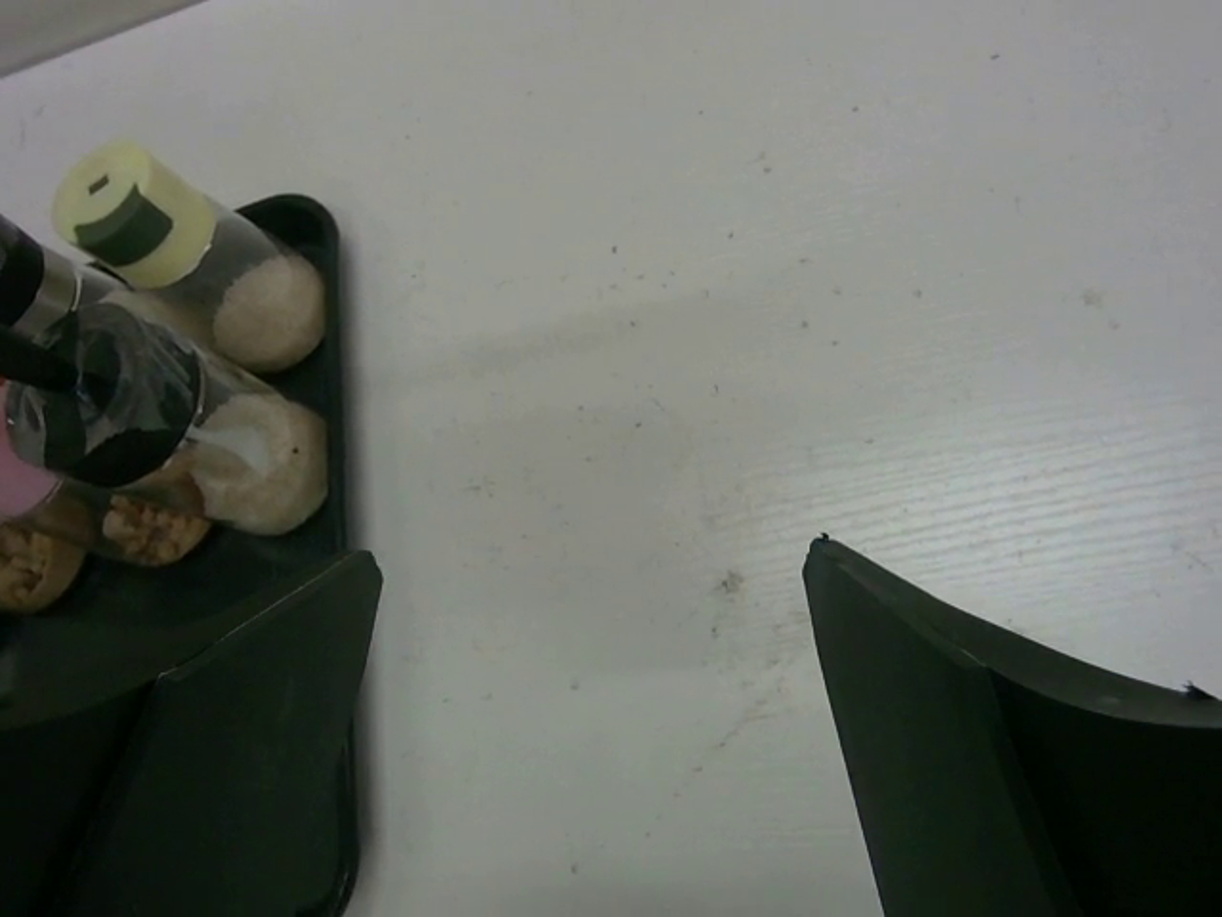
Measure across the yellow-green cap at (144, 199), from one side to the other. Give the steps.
Physical size ≈ 4.3 cm
Opposite edges: (103, 260), (167, 167)
Apparent size = sqrt((167 - 103)^2 + (260 - 167)^2) = 113 px
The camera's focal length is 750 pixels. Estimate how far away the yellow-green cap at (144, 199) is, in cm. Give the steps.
Distance from the camera = focal length * physical size / apparent size = 750 * 4.3 / 113 = 28.5 cm
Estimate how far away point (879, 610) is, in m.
0.11
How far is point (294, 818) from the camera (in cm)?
11.0
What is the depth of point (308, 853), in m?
0.11
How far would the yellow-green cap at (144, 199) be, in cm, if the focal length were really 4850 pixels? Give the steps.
Distance from the camera = focal length * physical size / apparent size = 4850 * 4.3 / 113 = 184.6 cm
